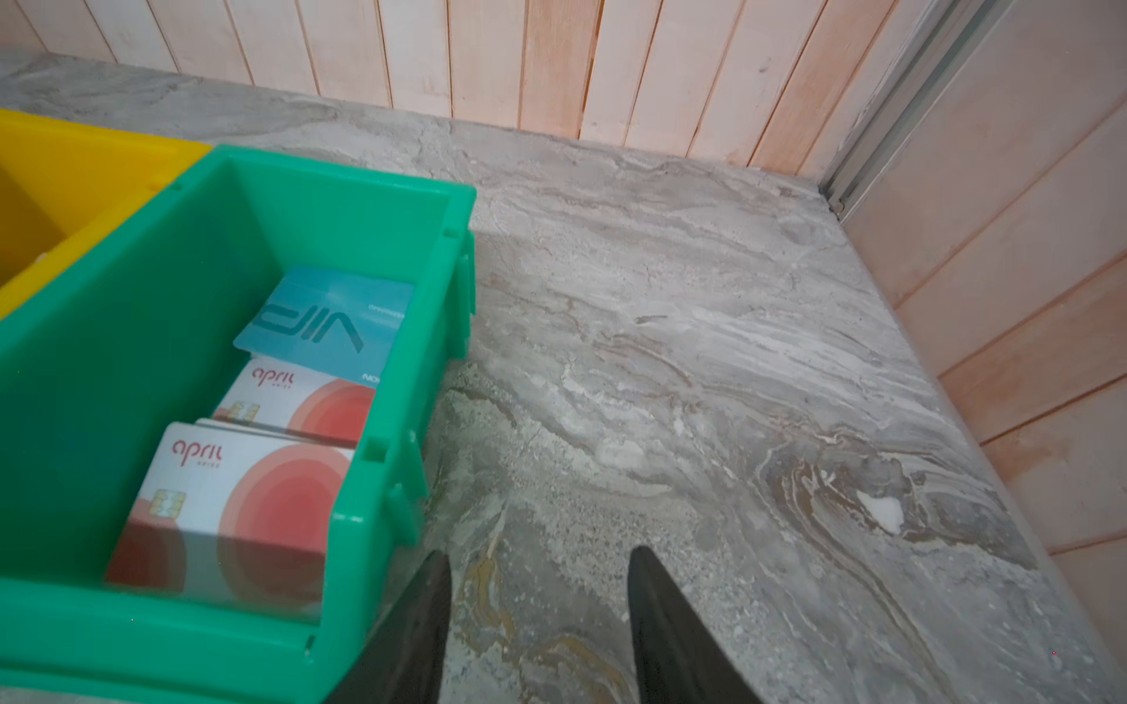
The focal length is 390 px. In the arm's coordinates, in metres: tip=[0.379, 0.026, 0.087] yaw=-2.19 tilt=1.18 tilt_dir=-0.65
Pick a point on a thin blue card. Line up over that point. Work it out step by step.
Thin blue card: at (326, 321)
Where the gripper would land: (517, 622)
Gap right in the picture ~ -0.099 m
Gap up in the picture ~ 0.113 m
Picture right, in the arm's axes = (cos(yaw), sin(yaw)) = (cos(-2.19), sin(-2.19)) = (-0.580, -0.814)
Picture up, in the arm's axes = (-sin(yaw), cos(yaw)) = (0.814, -0.580)
Move = gap right * picture right + gap up * picture up = -0.099 * (-0.580, -0.814) + 0.113 * (0.814, -0.580) = (0.149, 0.015) m
Goal = tip + move = (0.379, 0.026) + (0.149, 0.015) = (0.528, 0.041) m
Length of the move = sqrt(0.149**2 + 0.015**2) = 0.150 m
Lined up to begin with (within 0.02 m)? 0.150 >= 0.02, so no
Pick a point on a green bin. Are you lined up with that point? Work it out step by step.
Green bin: at (119, 358)
Where the gripper would land: (517, 622)
Gap right in the picture ~ -0.145 m
Gap up in the picture ~ 0.065 m
Picture right, in the arm's axes = (cos(yaw), sin(yaw)) = (cos(-2.19), sin(-2.19)) = (-0.580, -0.814)
Picture up, in the arm's axes = (-sin(yaw), cos(yaw)) = (0.814, -0.580)
Move = gap right * picture right + gap up * picture up = -0.145 * (-0.580, -0.814) + 0.065 * (0.814, -0.580) = (0.137, 0.080) m
Goal = tip + move = (0.379, 0.026) + (0.137, 0.080) = (0.516, 0.106) m
Length of the move = sqrt(0.137**2 + 0.080**2) = 0.159 m
Lined up (within 0.02 m)? 0.159 >= 0.02, so no
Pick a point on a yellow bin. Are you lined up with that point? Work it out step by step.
Yellow bin: at (80, 177)
Where the gripper would land: (517, 622)
Gap right in the picture ~ -0.218 m
Gap up in the picture ~ 0.159 m
Picture right, in the arm's axes = (cos(yaw), sin(yaw)) = (cos(-2.19), sin(-2.19)) = (-0.580, -0.814)
Picture up, in the arm's axes = (-sin(yaw), cos(yaw)) = (0.814, -0.580)
Move = gap right * picture right + gap up * picture up = -0.218 * (-0.580, -0.814) + 0.159 * (0.814, -0.580) = (0.256, 0.085) m
Goal = tip + move = (0.379, 0.026) + (0.256, 0.085) = (0.635, 0.111) m
Length of the move = sqrt(0.256**2 + 0.085**2) = 0.270 m
Lined up (within 0.02 m)? 0.270 >= 0.02, so no
